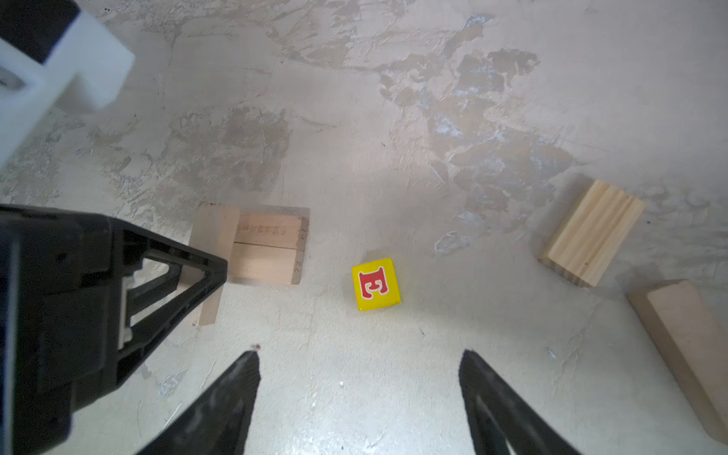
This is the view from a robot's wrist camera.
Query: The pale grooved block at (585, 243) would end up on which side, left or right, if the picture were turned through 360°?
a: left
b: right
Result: b: right
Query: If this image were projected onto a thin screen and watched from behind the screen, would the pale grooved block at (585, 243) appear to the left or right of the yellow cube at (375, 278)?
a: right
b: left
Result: b: left
